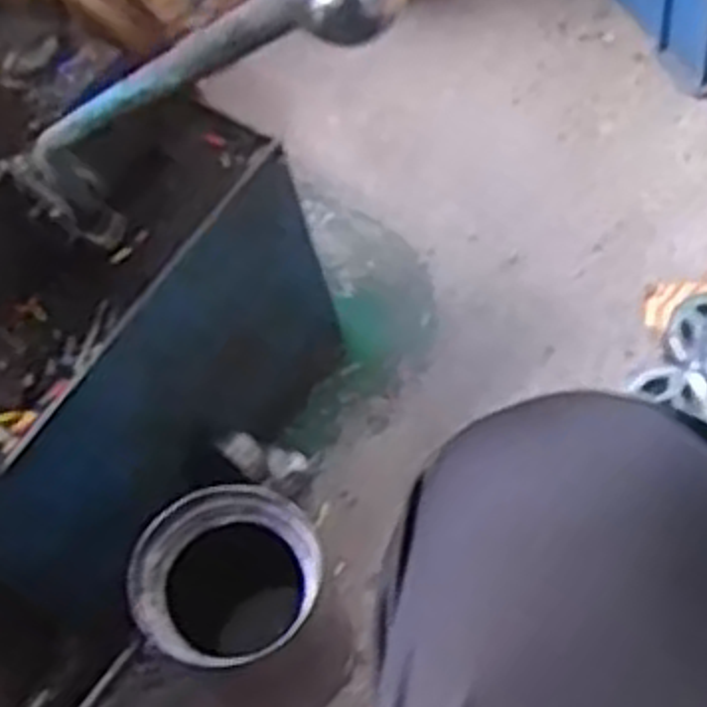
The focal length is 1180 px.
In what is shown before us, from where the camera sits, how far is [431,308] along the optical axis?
1.049m

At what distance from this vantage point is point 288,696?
0.883 meters

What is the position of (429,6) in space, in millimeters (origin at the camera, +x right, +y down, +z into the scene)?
(79, -331, 1223)

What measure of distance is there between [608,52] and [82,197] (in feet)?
2.098

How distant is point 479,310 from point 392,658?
653mm

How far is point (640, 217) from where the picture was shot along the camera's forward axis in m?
1.069

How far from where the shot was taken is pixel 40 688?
0.861 metres

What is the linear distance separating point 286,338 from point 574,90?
1.382 feet

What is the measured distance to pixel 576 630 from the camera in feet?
1.188

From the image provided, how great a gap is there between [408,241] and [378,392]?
0.154 meters

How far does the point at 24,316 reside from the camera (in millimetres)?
769

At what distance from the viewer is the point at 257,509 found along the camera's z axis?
799 millimetres

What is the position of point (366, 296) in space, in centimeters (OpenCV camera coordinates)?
(1.3, -4.6, 105.4)

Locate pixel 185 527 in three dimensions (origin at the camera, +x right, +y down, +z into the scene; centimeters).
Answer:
(-10.9, 11.6, 79.4)

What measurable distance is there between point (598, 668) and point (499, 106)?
2.851 feet

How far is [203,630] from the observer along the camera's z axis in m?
0.852

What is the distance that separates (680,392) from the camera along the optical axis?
943 mm

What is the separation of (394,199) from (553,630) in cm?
78.1
